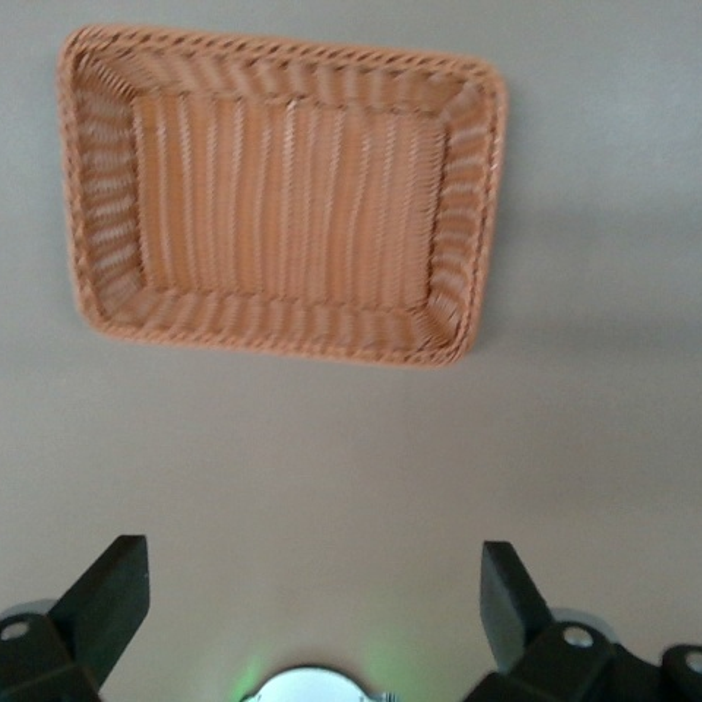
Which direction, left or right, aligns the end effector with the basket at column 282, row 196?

Left, as far as I can tell.

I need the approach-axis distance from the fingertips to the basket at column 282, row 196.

358 mm from the fingertips.

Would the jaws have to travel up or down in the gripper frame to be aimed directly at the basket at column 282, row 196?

The gripper should go up.

